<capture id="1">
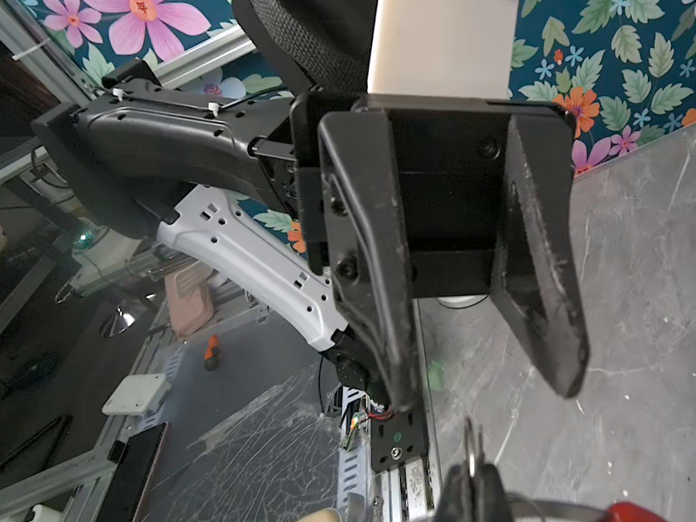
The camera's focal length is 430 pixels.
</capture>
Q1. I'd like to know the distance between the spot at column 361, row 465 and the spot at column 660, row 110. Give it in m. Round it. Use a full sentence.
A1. Measured in 3D, the distance from the spot at column 361, row 465 to the spot at column 660, row 110 is 0.72 metres.

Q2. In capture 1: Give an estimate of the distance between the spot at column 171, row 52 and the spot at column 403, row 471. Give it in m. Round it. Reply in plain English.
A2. Straight-line distance, the spot at column 171, row 52 to the spot at column 403, row 471: 0.59 metres.

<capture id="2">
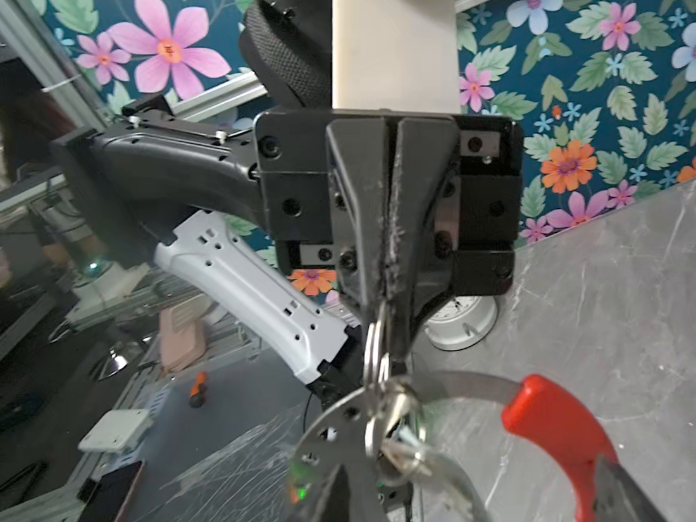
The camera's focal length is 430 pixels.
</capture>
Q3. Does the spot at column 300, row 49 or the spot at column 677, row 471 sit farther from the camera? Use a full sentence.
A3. When the spot at column 300, row 49 and the spot at column 677, row 471 are compared by camera distance, the farther is the spot at column 677, row 471.

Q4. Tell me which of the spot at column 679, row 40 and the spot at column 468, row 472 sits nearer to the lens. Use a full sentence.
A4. Of the spot at column 679, row 40 and the spot at column 468, row 472, nearest the camera position is the spot at column 468, row 472.

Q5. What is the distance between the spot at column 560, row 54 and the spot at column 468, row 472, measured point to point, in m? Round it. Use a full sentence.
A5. A straight line from the spot at column 560, row 54 to the spot at column 468, row 472 would be 0.58 metres long.

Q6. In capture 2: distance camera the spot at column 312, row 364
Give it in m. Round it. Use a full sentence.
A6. As far as I can tell, the spot at column 312, row 364 is 0.48 metres from the camera.

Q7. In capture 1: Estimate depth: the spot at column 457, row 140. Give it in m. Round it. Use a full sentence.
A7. The range from the camera to the spot at column 457, row 140 is 0.14 metres.

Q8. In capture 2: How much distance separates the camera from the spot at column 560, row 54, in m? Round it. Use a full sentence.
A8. From where the picture was taken, the spot at column 560, row 54 is about 0.60 metres away.

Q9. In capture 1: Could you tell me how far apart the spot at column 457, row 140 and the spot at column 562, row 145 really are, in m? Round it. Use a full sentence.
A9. The 3D distance between the spot at column 457, row 140 and the spot at column 562, row 145 comes to 0.04 metres.

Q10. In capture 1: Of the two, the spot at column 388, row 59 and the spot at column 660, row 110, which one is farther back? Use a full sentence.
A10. From the camera's viewpoint, the farther of the spot at column 388, row 59 and the spot at column 660, row 110 is the spot at column 660, row 110.

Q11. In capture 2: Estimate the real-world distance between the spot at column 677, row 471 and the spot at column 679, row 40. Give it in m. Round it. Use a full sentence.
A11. The estimated distance from the spot at column 679, row 40 to the spot at column 677, row 471 is 0.61 metres.

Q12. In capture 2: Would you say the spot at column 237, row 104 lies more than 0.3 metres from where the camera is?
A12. Yes.

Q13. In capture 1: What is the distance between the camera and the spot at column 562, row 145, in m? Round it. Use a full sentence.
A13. The range from the camera to the spot at column 562, row 145 is 0.12 metres.

